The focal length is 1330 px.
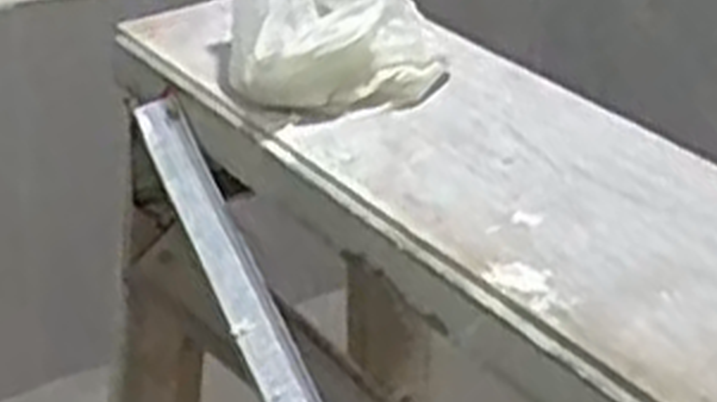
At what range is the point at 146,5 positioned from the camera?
1514 millimetres

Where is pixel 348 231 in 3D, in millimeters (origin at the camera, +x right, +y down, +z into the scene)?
(-6, 18, 782)

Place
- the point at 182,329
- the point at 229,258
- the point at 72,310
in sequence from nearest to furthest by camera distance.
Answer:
the point at 229,258, the point at 182,329, the point at 72,310

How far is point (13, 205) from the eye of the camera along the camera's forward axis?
1.469 meters

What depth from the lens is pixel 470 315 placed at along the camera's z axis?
70.4cm

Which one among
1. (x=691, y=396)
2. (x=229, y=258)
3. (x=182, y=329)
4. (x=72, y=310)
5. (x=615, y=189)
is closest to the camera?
(x=691, y=396)

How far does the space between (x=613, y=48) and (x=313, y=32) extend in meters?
1.035

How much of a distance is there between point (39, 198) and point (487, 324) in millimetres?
891

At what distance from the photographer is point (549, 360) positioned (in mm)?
662

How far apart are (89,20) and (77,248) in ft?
0.861

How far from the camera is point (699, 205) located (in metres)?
0.776

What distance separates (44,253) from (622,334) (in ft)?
3.165

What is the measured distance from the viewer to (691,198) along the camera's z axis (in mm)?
784

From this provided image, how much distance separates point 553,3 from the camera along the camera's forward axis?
5.960 ft

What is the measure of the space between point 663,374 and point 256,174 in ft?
1.046

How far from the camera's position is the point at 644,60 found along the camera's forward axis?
1.796m

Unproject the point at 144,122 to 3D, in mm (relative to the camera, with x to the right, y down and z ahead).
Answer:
(-154, -57, 947)

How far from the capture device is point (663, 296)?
0.704 meters

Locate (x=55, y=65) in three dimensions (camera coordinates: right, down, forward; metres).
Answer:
(-0.330, -0.148, 1.432)

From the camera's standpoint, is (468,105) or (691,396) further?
(468,105)

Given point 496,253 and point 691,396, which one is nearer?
point 691,396

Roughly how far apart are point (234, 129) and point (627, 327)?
0.314m

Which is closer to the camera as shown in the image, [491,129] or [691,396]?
[691,396]
